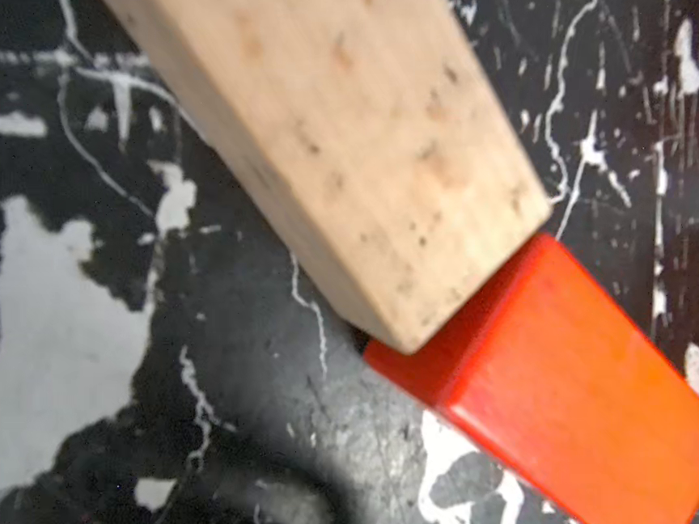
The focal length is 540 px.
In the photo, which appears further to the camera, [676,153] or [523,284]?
[676,153]

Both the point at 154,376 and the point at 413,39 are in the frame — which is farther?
the point at 154,376

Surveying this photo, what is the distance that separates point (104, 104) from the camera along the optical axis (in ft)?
0.27

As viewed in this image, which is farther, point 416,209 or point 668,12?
point 668,12

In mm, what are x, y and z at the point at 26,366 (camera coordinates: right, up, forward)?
(-47, -15, 80)

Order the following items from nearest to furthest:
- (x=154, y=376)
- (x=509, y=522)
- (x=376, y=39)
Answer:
(x=376, y=39)
(x=154, y=376)
(x=509, y=522)

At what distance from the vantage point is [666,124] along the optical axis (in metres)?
0.12

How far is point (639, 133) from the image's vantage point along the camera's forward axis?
0.380 ft

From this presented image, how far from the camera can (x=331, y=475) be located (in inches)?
3.85

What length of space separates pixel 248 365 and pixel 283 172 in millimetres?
40

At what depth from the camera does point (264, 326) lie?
9.2 centimetres

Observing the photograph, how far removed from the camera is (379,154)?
66mm

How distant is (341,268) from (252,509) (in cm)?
5.0

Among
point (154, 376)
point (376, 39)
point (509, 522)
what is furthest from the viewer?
point (509, 522)

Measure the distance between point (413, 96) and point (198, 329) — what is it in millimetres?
48

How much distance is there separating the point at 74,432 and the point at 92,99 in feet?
0.15

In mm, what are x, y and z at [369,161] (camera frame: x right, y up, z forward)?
(2, 11, 65)

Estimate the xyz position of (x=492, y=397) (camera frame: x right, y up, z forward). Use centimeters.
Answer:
(2.0, -1.8, 7.4)

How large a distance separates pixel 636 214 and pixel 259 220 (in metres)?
0.08

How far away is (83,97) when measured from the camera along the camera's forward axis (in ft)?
0.27

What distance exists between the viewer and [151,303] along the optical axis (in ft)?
0.28

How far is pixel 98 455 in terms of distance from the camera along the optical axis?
0.277ft

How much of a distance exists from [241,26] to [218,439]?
0.198ft
